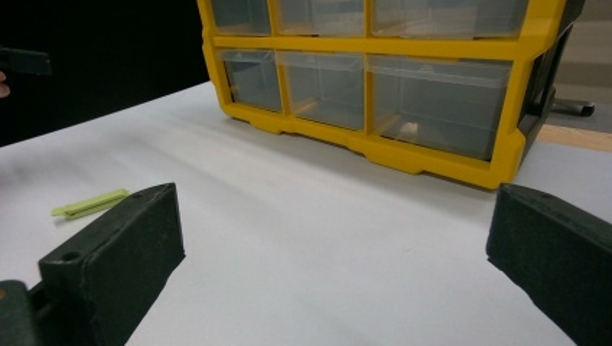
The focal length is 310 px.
Distance of the cabinet located at (435, 153) from the lens?
A: 2.22m
B: 0.28m
C: 0.56m
D: 1.11m
Answer: B
How far back from the lens is the clip located at (90, 202)?
A: 0.44m
B: 0.30m
Answer: B
the spot at pixel (93, 42) further from lens than the spot at pixel (51, 208)
A: No
B: Yes
Answer: B
How far does the camera sit from the spot at pixel (413, 48)?
A: 0.25m
B: 0.15m
C: 0.41m
D: 0.09m
Answer: A
What's the camera depth reading for the spot at pixel (188, 183)?
A: 0.20m
B: 0.33m
Answer: B
